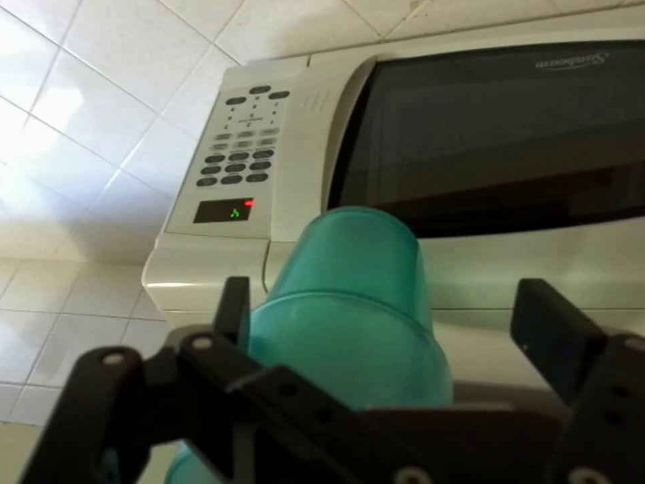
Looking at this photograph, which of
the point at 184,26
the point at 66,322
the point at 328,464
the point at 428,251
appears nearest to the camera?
the point at 328,464

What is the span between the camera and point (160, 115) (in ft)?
1.72

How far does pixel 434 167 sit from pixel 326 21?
19.4 centimetres

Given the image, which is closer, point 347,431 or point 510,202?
point 347,431

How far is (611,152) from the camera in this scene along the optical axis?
28.8 centimetres

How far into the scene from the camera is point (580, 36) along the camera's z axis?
0.38 metres

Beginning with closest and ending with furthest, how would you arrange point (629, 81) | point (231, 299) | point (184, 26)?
point (231, 299), point (629, 81), point (184, 26)

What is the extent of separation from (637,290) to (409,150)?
0.15m

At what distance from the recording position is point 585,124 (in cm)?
31.0

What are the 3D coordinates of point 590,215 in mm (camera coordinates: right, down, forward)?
(134, -13, 259)

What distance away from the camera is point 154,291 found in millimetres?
290

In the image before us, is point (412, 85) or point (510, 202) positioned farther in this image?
point (412, 85)

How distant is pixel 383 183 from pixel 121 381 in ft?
0.80

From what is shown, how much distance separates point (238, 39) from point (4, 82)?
272 millimetres

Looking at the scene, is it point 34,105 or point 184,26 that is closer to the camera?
point 184,26

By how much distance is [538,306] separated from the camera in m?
0.15

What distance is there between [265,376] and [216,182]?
10.04 inches

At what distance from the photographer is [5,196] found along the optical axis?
2.149 feet

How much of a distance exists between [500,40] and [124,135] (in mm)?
398

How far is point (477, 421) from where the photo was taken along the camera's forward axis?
0.10 metres

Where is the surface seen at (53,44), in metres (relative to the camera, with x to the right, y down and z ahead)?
(-0.264, -0.194, 0.467)

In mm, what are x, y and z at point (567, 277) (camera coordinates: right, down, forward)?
(113, 16, 238)

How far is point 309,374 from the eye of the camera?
13.3 cm
